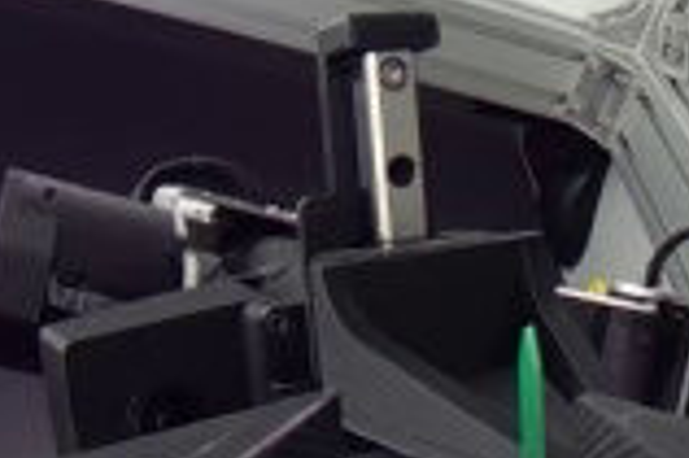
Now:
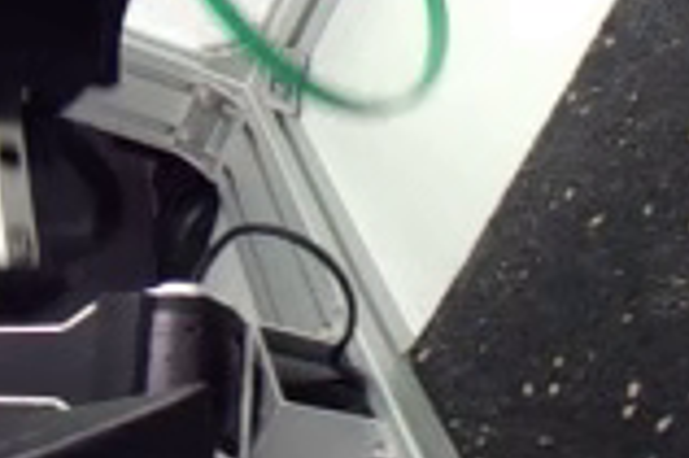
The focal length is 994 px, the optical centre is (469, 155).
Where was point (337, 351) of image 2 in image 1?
out of view
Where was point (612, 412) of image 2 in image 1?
out of view
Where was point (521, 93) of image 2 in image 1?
out of view
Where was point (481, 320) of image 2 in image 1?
out of view
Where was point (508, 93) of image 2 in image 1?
out of view
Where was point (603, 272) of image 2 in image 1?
out of view
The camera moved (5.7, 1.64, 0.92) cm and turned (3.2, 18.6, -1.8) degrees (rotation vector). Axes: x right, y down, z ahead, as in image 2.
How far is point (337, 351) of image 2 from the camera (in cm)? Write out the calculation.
In image 1: out of view, so can't triangulate
Depth ≈ 50.8 cm
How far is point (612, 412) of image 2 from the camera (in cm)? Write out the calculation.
In image 1: out of view, so can't triangulate
Depth ≈ 38.9 cm
